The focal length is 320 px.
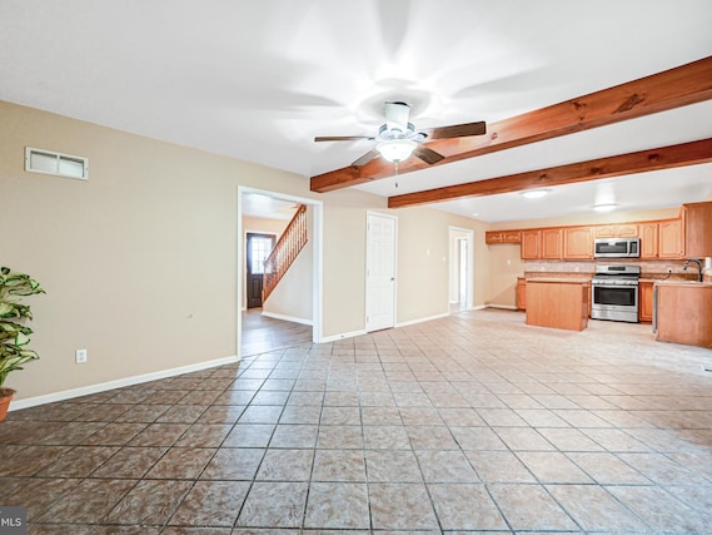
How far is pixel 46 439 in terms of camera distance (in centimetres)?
208

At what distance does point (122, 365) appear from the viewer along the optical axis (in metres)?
3.00

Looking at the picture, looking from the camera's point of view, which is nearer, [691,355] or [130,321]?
[130,321]

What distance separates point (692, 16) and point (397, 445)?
291 cm

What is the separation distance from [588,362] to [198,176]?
17.5 ft

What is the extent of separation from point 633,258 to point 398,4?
848 cm

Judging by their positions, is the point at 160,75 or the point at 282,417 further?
the point at 282,417

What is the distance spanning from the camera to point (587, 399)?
3.05 metres

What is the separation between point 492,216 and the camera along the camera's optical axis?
8272 millimetres

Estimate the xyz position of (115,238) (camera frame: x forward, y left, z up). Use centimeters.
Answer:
(295, 234, 28)

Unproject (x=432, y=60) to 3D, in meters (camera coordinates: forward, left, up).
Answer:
(1.98, -0.47, 1.27)

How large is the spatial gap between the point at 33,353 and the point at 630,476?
13.8 ft

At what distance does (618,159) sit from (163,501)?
5.17 meters

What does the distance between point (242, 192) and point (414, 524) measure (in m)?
3.69

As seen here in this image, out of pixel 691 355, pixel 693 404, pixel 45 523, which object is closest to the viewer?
pixel 45 523

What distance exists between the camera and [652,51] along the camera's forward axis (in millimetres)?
1960

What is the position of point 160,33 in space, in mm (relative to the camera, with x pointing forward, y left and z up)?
(1720, 1100, 1313)

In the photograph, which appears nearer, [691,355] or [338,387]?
[338,387]

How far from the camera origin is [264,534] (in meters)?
1.43

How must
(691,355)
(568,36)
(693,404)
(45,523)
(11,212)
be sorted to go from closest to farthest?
(45,523) < (568,36) < (11,212) < (693,404) < (691,355)

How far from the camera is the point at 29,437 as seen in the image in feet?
6.86

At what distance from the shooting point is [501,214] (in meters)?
8.08

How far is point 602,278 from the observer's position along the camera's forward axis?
300 inches
